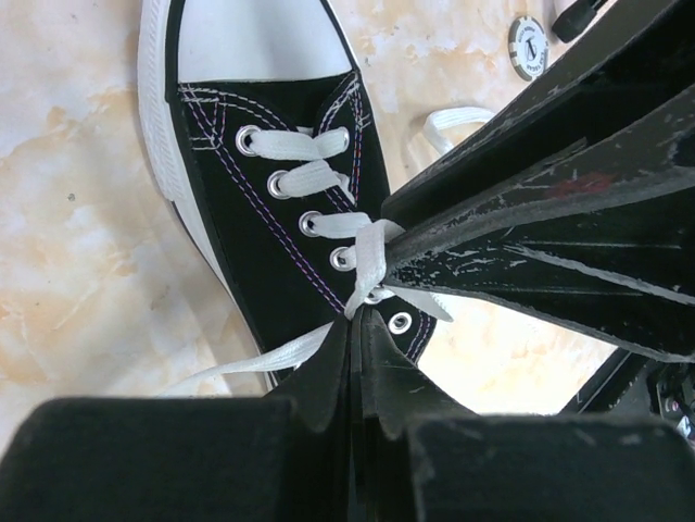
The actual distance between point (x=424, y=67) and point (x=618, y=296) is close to seven inches.
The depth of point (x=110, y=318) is seven inches.
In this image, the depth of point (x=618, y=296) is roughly five inches.
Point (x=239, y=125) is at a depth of six inches.
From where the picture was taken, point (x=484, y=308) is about eleven inches away.
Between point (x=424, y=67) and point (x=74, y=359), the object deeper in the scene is point (x=424, y=67).
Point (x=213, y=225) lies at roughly six inches from the camera.
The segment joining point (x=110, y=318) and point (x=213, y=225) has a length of two inches.
